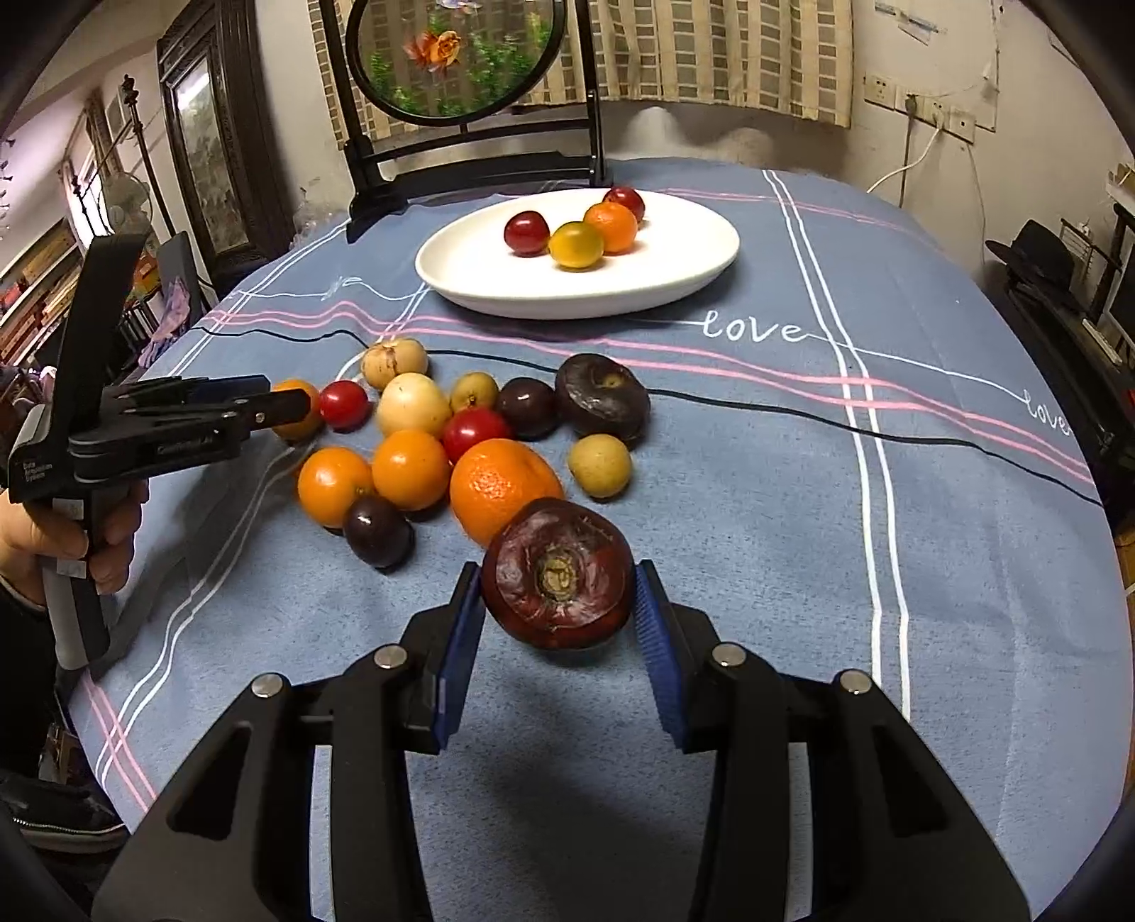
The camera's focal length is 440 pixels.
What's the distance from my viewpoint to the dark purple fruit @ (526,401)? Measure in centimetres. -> 20.0 centimetres
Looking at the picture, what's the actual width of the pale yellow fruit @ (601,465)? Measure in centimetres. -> 2.4 centimetres
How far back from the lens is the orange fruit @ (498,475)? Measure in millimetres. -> 151 millimetres
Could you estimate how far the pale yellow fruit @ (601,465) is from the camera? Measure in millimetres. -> 172 millimetres
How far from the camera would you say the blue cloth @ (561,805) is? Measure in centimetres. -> 10.5 centimetres
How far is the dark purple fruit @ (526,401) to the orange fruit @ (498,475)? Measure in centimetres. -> 6.0 centimetres
